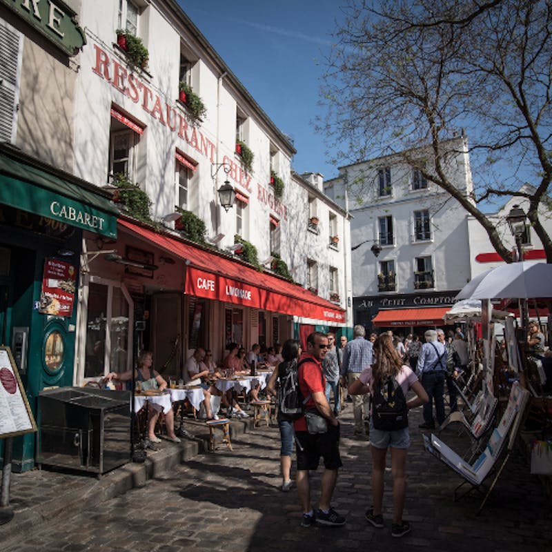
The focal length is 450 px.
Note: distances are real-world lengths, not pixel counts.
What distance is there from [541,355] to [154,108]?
29.0 feet

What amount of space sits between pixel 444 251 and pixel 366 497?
24.1 metres

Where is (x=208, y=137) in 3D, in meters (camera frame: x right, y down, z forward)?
(-1.66, -3.41, 11.19)

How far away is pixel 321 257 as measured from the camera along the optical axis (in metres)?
19.5

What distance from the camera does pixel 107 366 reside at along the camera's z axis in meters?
7.98

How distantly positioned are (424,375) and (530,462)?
12.6ft

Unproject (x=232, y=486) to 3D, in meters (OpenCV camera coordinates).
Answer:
(-0.50, 2.40, 5.17)

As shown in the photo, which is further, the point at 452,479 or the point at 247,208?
the point at 247,208

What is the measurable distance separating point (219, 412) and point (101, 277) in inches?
142

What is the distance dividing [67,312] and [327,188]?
25.9 meters

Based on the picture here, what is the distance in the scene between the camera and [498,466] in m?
5.43

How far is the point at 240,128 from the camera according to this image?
13562 mm

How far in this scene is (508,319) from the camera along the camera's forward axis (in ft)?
16.6

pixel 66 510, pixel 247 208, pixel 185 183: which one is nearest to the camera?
pixel 66 510

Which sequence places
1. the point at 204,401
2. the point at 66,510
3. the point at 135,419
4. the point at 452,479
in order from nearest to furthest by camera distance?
the point at 66,510, the point at 452,479, the point at 135,419, the point at 204,401

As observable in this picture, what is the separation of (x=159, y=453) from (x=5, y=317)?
258 cm

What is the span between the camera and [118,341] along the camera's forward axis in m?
8.38

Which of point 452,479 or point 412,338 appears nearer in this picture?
point 452,479

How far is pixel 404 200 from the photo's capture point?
2831cm

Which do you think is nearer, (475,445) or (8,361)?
(8,361)

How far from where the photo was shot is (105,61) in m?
7.77

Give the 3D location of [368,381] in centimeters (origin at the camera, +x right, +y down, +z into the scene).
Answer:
(83, 95, 408)

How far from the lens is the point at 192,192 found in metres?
10.6
